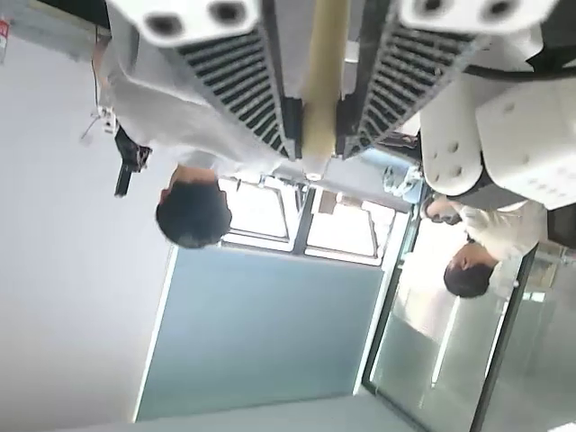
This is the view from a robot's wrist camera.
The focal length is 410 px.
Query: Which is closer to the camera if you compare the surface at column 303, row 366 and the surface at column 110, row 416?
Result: The surface at column 110, row 416.
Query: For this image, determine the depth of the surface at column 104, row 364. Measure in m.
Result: 2.06 m.
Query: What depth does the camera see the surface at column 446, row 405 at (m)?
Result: 2.75 m.
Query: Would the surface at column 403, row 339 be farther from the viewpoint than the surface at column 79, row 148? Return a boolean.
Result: True
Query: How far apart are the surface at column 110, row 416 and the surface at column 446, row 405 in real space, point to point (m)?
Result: 2.09 m.
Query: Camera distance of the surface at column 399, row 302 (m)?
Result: 3.08 m.
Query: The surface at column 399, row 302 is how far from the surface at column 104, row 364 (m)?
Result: 2.03 m.
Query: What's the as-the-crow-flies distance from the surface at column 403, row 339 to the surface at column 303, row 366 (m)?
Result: 0.79 m.
